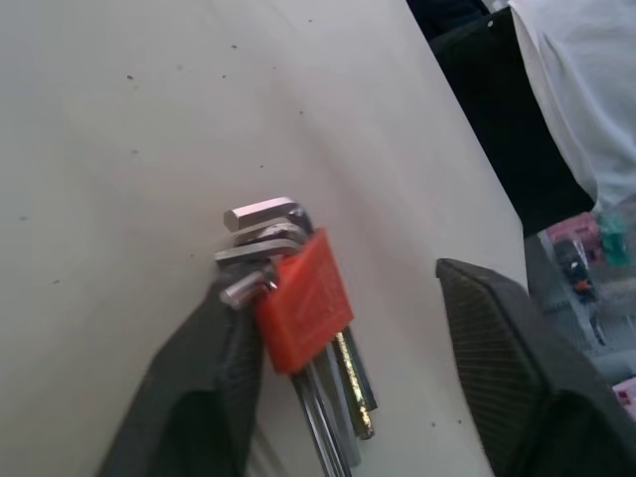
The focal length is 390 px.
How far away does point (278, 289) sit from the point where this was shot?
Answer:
8.3 cm
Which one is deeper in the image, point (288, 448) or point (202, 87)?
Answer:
Point (202, 87)
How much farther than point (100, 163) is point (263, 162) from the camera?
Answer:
4.0 cm
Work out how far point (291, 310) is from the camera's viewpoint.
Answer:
8.2 cm
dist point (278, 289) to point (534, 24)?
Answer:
71.9 cm
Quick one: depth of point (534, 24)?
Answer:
60.5 cm
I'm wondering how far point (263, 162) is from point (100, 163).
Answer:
5.0 cm
